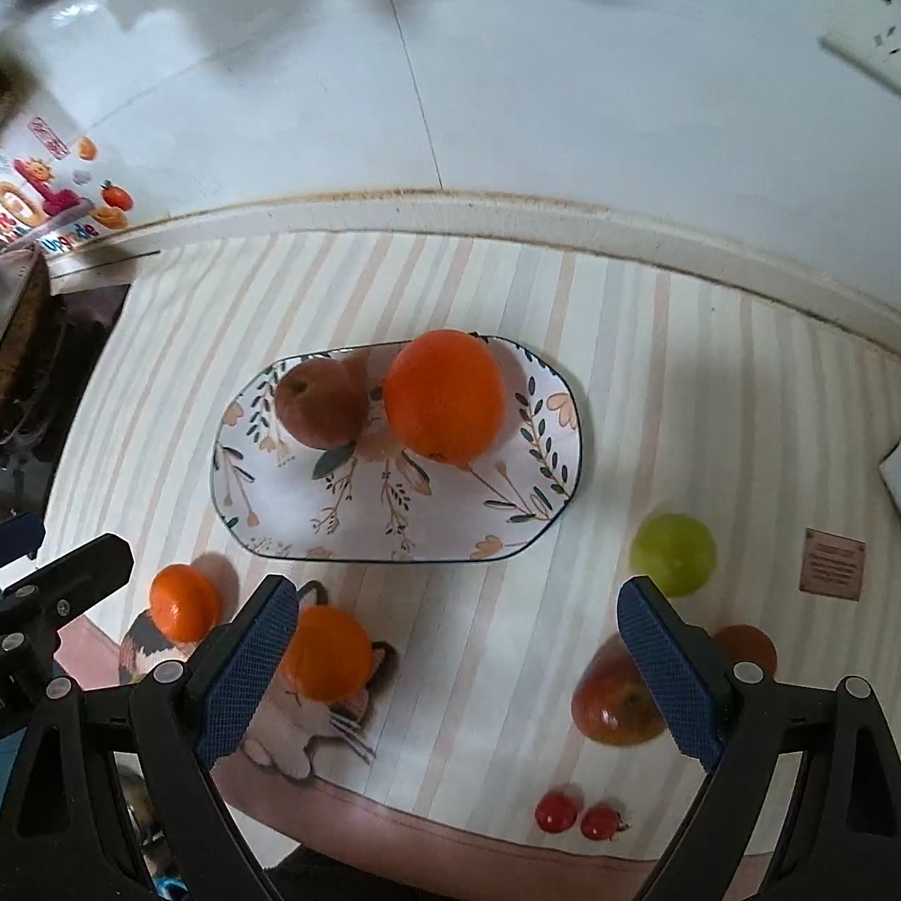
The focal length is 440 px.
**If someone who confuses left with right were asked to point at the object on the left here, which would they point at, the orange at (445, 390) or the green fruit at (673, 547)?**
the green fruit

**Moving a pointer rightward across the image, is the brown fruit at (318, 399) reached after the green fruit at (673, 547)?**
no

